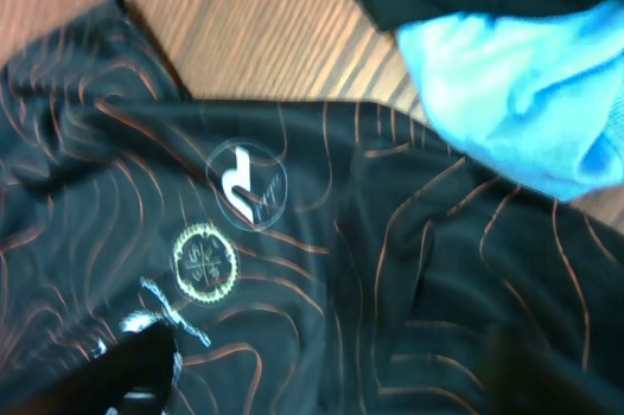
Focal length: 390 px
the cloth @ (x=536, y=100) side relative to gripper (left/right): Right.
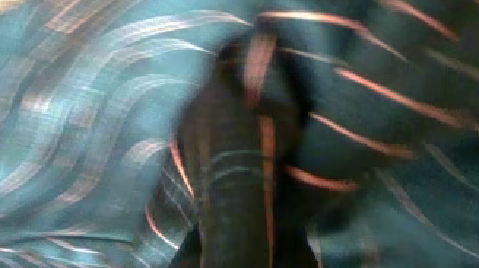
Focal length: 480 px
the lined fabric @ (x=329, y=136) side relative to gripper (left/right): Right.
